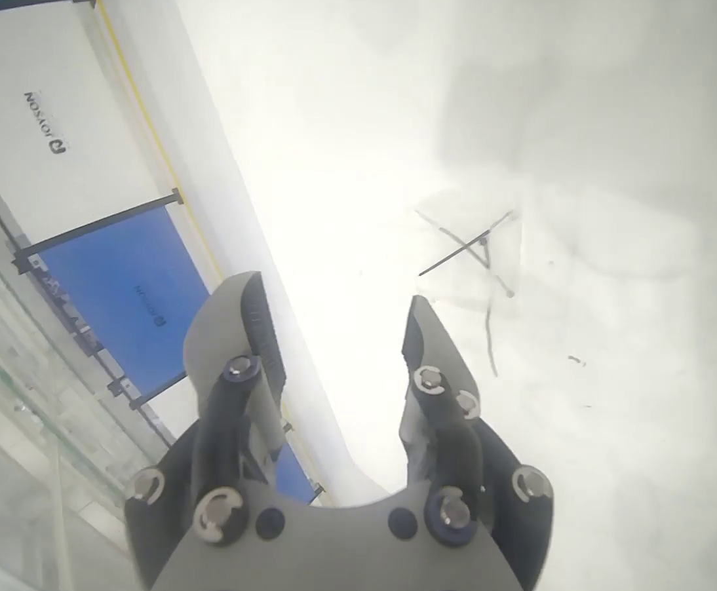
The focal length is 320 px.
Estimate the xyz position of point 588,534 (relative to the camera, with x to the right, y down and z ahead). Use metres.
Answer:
(0.236, 0.244, 0.302)

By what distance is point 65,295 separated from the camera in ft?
7.107

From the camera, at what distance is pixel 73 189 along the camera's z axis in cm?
213.0

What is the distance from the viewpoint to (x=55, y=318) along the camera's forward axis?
2357 mm

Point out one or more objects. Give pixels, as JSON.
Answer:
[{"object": "clear plastic bag", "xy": [513, 249]}]

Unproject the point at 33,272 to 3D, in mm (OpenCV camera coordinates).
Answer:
(-2304, -170, 2009)

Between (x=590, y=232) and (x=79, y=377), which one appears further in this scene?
(x=79, y=377)

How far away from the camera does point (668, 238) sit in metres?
0.161

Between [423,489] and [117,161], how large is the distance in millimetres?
3152

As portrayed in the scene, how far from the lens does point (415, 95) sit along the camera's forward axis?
0.215 meters

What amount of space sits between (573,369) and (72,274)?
302.9 cm

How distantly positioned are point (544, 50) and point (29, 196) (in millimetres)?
3012

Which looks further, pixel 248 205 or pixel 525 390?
pixel 248 205

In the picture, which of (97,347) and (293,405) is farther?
(293,405)

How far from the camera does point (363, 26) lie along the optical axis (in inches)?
8.41

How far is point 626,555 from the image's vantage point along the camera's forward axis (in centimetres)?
27.9

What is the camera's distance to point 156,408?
109.33 inches

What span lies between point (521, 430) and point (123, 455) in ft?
14.387
